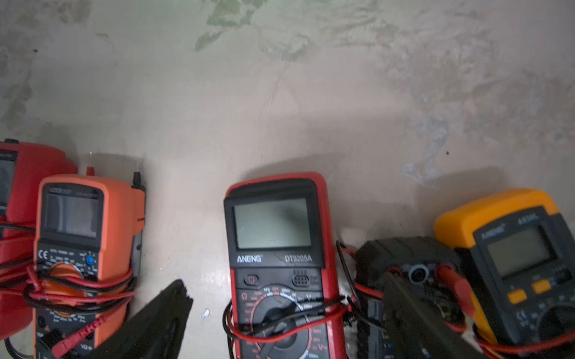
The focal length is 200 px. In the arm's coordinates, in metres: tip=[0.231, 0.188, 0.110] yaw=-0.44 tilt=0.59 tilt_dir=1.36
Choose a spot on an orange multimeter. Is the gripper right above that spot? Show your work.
Orange multimeter: at (90, 210)
Where the gripper would land: (296, 260)
Error right in the image: about -0.184 m
Error up in the image: about 0.033 m
Image right, in the arm's axes = (cos(yaw), sin(yaw)) = (cos(-0.44), sin(-0.44)) = (0.905, -0.426)
Image up, in the arm's axes = (-sin(yaw), cos(yaw)) = (0.426, 0.905)
Move = error right * image right + error up * image up = -0.184 * (0.905, -0.426) + 0.033 * (0.426, 0.905) = (-0.152, 0.108) m
Target = tip + move = (0.231, 0.188) + (-0.152, 0.108) = (0.079, 0.296) m
Length of the move = sqrt((-0.152)^2 + 0.108^2) = 0.186 m
Lined up (within 0.02 m)? 0.186 >= 0.02, so no
